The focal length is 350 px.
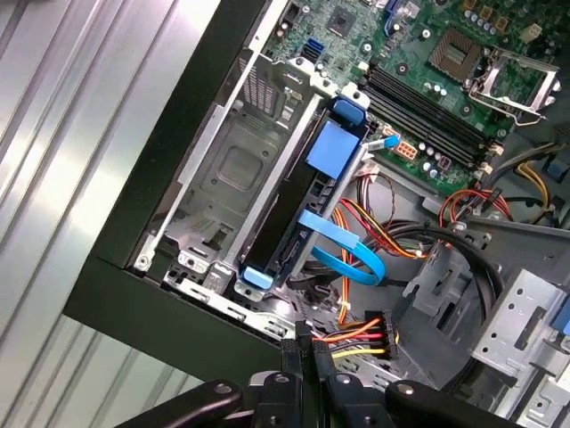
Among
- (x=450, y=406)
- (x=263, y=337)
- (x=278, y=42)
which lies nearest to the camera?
(x=450, y=406)

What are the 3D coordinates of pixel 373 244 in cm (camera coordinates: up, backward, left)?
(-2.2, -29.6, -7.4)

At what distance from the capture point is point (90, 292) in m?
0.175

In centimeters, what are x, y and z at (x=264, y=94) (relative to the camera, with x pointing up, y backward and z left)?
(9.3, -26.6, 1.6)

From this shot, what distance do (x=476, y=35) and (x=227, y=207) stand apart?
11.40 inches

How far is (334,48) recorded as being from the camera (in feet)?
1.060

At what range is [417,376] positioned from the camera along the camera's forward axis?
0.786 feet

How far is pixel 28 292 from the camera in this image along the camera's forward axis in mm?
342

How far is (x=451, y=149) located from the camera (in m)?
0.333

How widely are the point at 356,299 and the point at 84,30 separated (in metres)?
0.369

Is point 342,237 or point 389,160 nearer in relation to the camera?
point 342,237

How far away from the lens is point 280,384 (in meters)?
0.105

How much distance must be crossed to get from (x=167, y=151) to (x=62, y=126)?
0.744 feet

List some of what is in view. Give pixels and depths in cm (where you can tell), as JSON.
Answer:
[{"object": "disk", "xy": [298, 201], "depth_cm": 19.9}, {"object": "blue ribbon cable", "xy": [365, 258]}]

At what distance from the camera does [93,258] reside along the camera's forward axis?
0.569 feet

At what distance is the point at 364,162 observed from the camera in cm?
34.2

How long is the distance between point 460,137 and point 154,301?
1.003ft

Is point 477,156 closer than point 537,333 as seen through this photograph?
No
